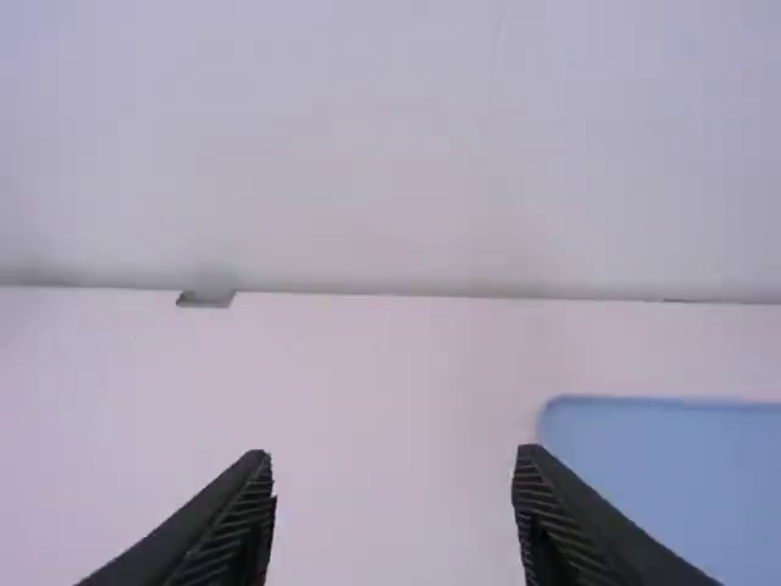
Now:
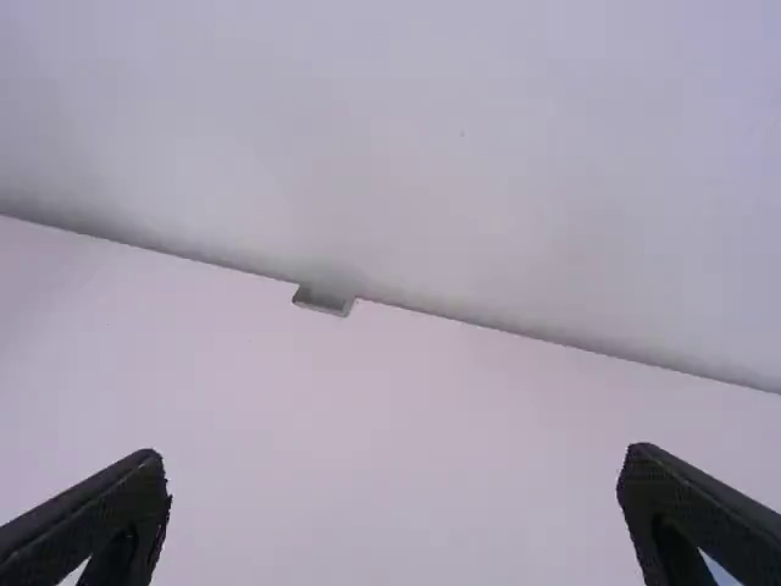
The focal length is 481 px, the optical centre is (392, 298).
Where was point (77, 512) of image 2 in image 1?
on the gripper
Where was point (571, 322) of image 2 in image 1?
[427, 275]
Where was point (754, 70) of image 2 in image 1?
[476, 30]
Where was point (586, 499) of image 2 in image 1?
[447, 402]
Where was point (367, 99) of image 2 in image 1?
[202, 103]
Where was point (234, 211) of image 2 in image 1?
[111, 232]
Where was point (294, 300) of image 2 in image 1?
[179, 303]
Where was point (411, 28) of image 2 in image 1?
[221, 38]
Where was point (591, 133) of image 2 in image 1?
[383, 100]
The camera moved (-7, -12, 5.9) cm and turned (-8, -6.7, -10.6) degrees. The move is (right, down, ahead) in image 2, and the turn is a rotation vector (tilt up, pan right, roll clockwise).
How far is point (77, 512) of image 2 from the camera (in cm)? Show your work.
Same point in image 1: it moves with the camera, so can't triangulate
Depth ≈ 6.9 cm
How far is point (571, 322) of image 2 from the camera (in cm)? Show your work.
Same point in image 1: (427, 275)
Lens distortion: small
With the camera's turn undone = (427, 275) rotated by (8, 6.7, 10.6) degrees = (495, 219)
Disparity in y = 219 - 322 = -103 px
Pixels from centre = 219 - 298 = -79 px
Depth = (focal length · move down - pixels from centre · move ahead) / disparity = (481 · (-12) - (-79) · 5.9) / (-103) = (-5772 - (-466.1)) / (-103) = -5305.9 / (-103) = 51.5 cm
